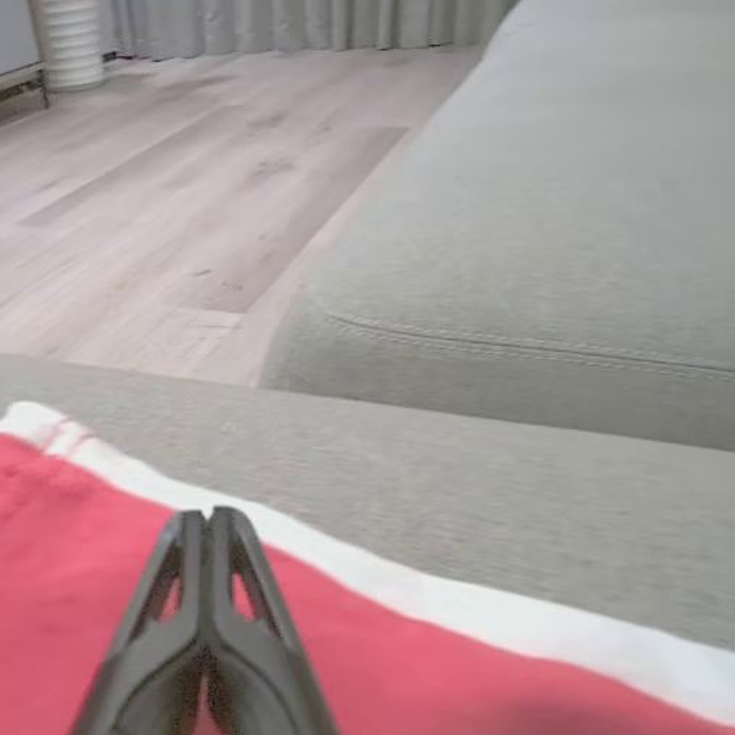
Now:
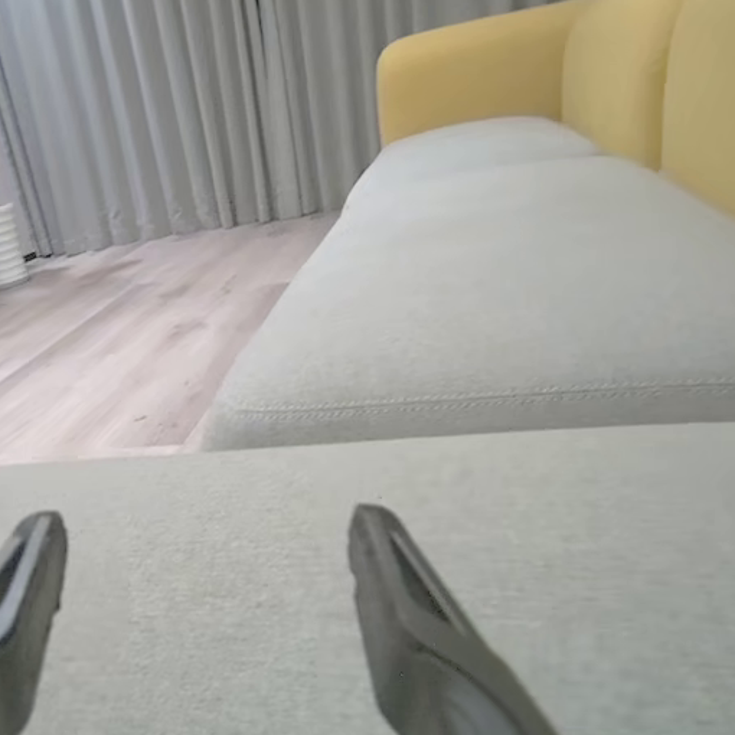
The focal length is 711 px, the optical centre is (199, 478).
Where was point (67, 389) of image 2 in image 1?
[125, 224]
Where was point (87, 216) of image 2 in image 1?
[180, 15]
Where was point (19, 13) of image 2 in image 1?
out of view
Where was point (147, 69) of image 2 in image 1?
out of view
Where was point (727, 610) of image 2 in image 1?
out of view
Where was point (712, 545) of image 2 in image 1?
out of view
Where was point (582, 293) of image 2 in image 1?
out of view
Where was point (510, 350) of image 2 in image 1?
out of view
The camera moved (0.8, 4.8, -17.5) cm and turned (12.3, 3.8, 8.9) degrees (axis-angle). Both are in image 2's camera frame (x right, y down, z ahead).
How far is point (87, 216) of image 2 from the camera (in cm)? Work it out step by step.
Match in image 1: (180, 15)
Lens distortion: small
Without the rotation = (180, 15) rotated by (-12.3, -3.8, -8.9) degrees = (84, 216)
Parallax in x = 84 − 87 = -3 px, too small to triangulate
Estimated depth ≈ 381.4 cm
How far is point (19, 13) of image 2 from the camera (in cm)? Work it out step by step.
Match in image 1: out of view, so can't triangulate
Estimated depth ≈ 342.5 cm
